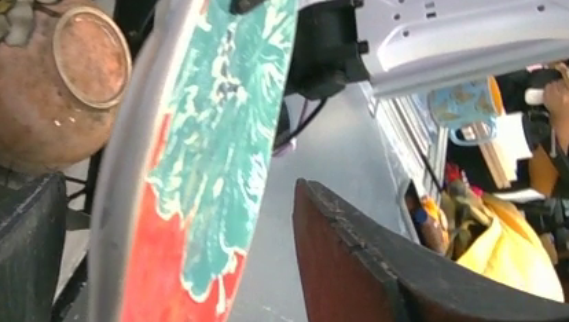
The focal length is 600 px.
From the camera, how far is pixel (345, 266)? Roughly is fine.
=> about 4 inches
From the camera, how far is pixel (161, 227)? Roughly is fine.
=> about 8 inches
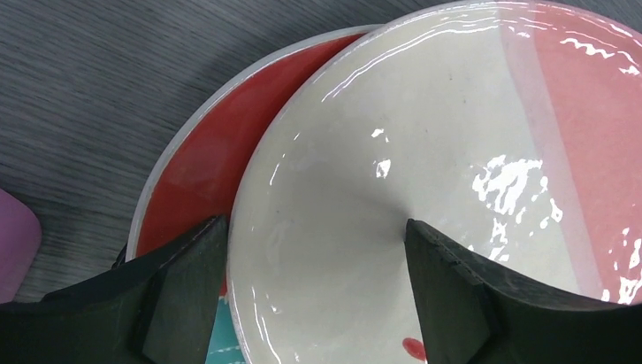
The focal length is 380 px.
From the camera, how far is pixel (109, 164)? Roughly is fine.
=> about 6 inches
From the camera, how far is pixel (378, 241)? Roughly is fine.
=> about 6 inches
